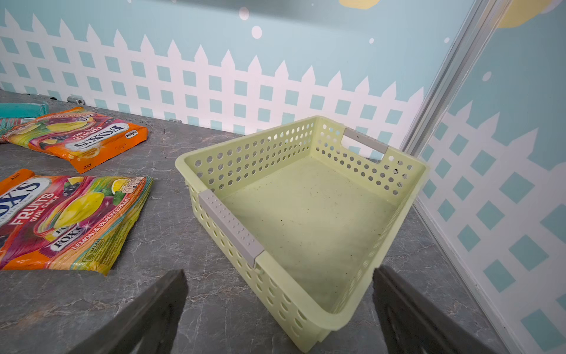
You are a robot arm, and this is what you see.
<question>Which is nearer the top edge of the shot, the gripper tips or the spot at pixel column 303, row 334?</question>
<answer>The gripper tips.</answer>
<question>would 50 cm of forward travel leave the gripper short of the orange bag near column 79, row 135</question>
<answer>No.</answer>
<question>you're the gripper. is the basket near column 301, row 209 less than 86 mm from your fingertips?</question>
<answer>No.</answer>
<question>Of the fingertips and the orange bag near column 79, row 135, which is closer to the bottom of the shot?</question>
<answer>The fingertips.</answer>
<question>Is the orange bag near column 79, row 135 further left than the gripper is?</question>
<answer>Yes.</answer>
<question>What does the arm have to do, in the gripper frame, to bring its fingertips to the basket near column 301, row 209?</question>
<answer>Right by 3.3 cm, down by 9.3 cm, forward by 18.2 cm.</answer>
